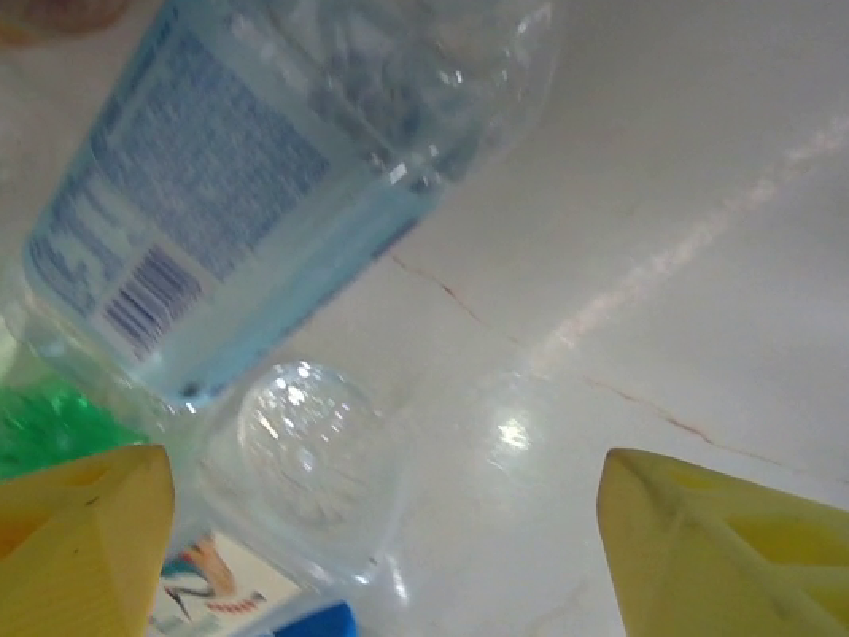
sideways and up-down fingertip shift to the pale-blue-labelled bottle at (224,193) = 26 millimetres left, 36 millimetres up
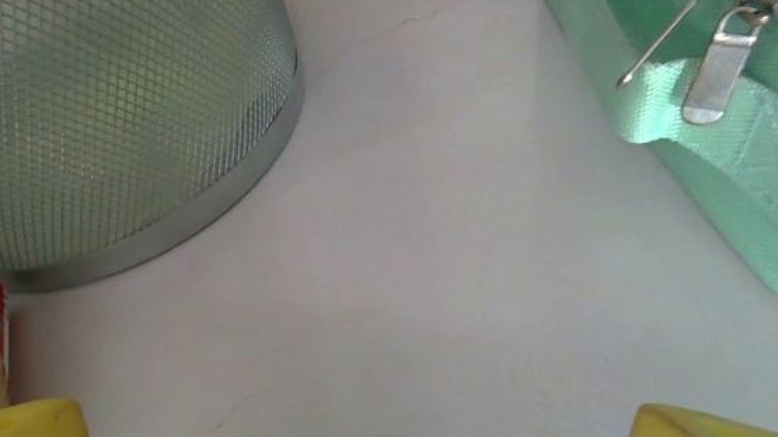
sideways and up-down fingertip shift to the bin at (86,77) = 84 millimetres left, 39 millimetres up
